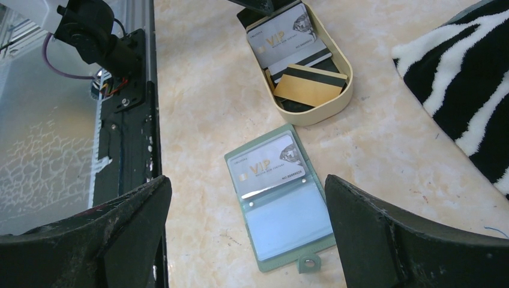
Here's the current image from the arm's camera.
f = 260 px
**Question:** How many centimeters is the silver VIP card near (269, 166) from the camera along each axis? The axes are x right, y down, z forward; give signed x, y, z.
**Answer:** (1.9, 2.6, 32.5)

